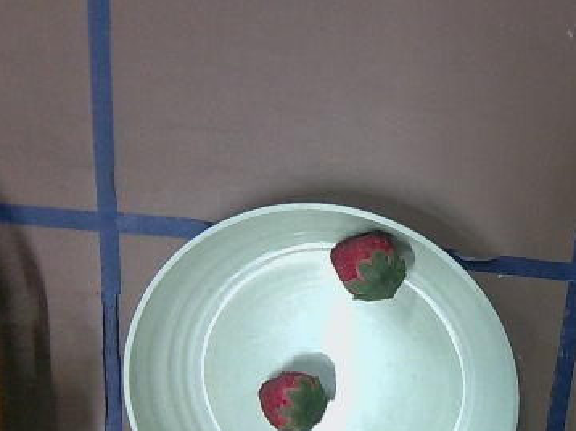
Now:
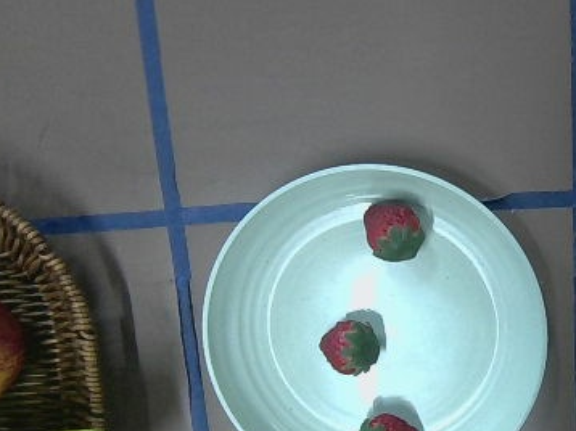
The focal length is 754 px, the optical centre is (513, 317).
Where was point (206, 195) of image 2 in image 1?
[148, 203]
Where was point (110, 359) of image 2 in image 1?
[17, 368]
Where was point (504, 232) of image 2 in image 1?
[482, 299]
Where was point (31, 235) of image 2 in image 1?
out of view
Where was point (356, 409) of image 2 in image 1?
out of view
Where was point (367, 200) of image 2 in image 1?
[334, 239]
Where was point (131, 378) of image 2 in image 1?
[40, 390]
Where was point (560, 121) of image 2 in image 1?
[570, 184]
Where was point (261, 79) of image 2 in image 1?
[228, 81]
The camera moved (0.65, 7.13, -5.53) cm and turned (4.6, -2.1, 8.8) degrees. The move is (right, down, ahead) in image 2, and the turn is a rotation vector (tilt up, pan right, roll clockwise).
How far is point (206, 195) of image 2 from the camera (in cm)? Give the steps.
In image 1: (148, 203)
Lens distortion: small
With the camera's turn undone = (148, 203) rotated by (-4.6, 2.1, -8.8) degrees = (175, 319)
Parallax in y = 319 - 195 = 124 px
Pixels from centre = 319 - 317 = 2 px
Depth = (focal length · move down - pixels from centre · move ahead) / parallax = (754 · 7.13 - 2 · (-5.53)) / 124 = (5376.02 - (-11.06)) / 124 = 5387.08 / 124 = 43.4 cm
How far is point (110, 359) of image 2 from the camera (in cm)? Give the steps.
In image 1: (17, 368)
Lens distortion: small
With the camera's turn undone = (17, 368) rotated by (-4.6, 2.1, -8.8) degrees = (68, 500)
Parallax in y = 500 - 359 = 141 px
Pixels from centre = 500 - 317 = 183 px
Depth = (focal length · move down - pixels from centre · move ahead) / parallax = (754 · 7.13 - 183 · (-5.53)) / 141 = (5376.02 - (-1011.99)) / 141 = 6388.01 / 141 = 45.3 cm
